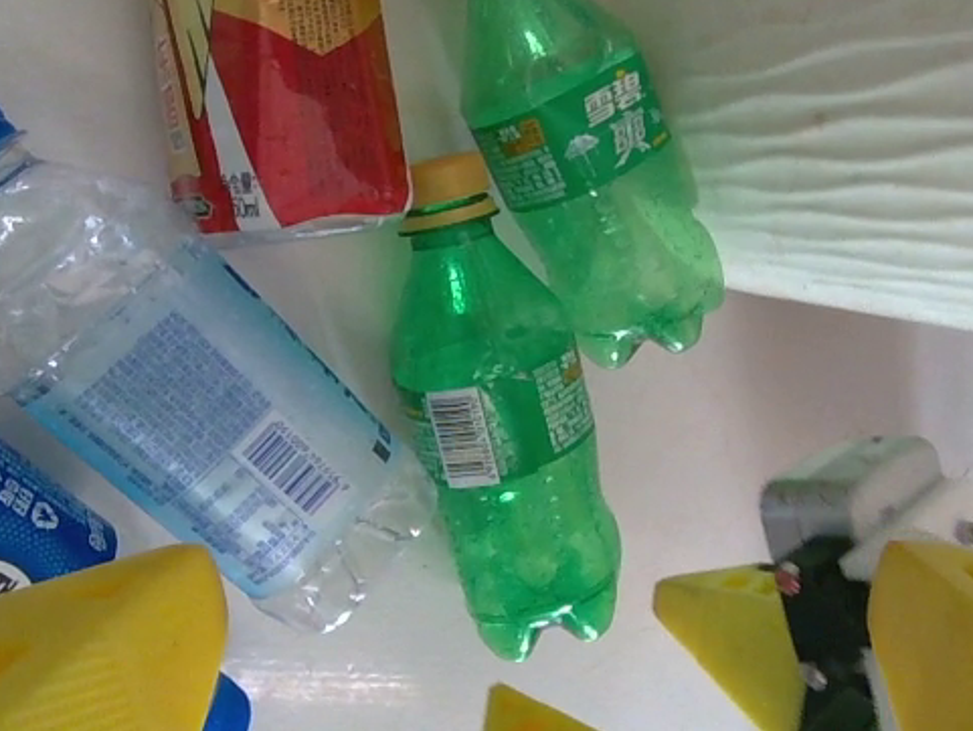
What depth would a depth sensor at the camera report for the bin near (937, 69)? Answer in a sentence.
It's roughly 19.7 centimeters from the lens.
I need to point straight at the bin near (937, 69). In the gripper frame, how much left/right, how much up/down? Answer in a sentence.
You'd move 9.9 centimeters right and 3.6 centimeters up.
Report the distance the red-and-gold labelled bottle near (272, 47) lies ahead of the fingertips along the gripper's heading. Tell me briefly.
About 12.5 centimeters, forward only.
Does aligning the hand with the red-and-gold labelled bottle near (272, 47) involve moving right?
no
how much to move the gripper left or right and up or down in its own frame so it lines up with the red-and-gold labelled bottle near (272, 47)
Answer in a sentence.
Shift 6.5 centimeters left and 4.2 centimeters up.
